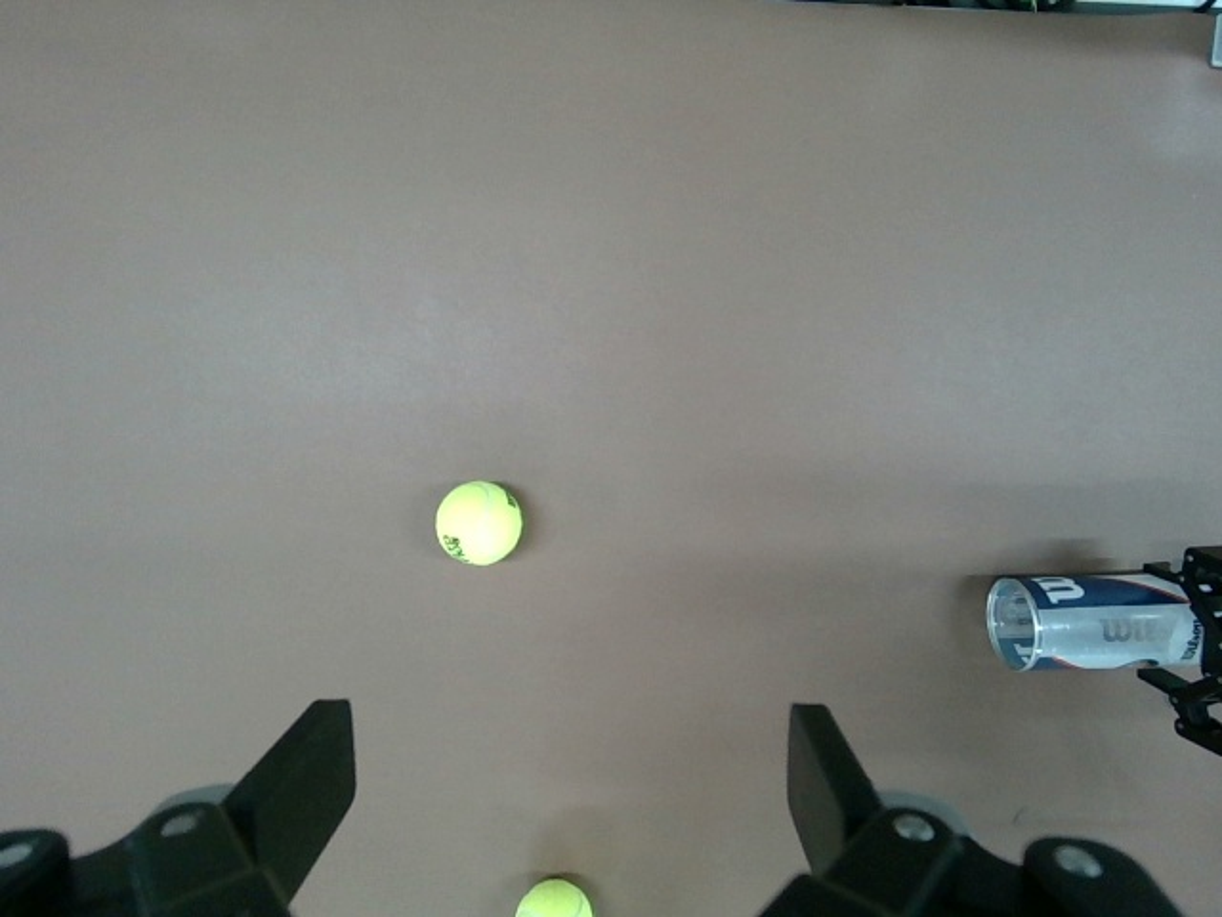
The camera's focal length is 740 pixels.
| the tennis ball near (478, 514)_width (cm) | 6.6 |
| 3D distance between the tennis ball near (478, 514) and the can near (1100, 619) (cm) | 47.4 |
